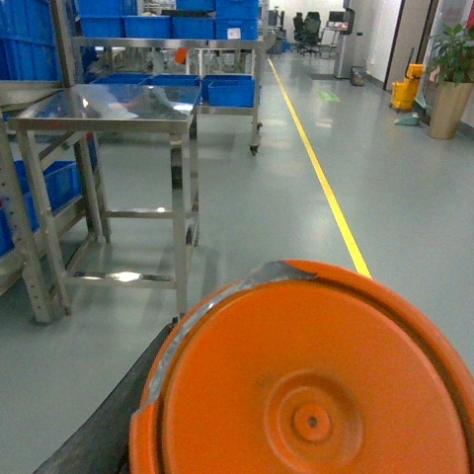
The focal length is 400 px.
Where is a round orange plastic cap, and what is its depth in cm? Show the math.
Location: (311, 381)
Edge pixels: (151, 366), (466, 366)
Size in the image = 466 - 151 = 315 px
Physical size ≈ 5.7 cm
Distance = focal length × physical size / size in the image = 400 × 5.7 / 315 = 7.2 cm
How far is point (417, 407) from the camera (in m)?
0.070
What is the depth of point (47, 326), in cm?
156.0
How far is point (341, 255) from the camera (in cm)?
204.7
